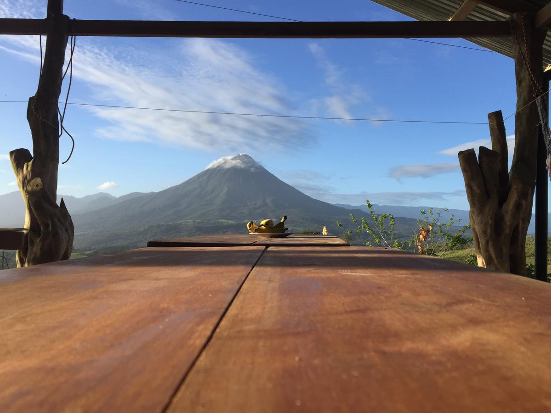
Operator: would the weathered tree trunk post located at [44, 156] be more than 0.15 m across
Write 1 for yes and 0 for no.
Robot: 1
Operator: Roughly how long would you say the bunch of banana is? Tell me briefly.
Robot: It's 0.25 m long.
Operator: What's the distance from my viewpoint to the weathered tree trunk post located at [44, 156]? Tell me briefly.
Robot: Roughly 2.93 m.
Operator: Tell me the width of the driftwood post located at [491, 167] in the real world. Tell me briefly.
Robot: Maybe 0.50 m.
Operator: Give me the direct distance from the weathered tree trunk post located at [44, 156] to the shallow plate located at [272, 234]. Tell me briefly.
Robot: It's about 1.61 m.
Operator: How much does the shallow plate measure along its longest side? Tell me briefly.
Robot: It comes to about 0.25 m.
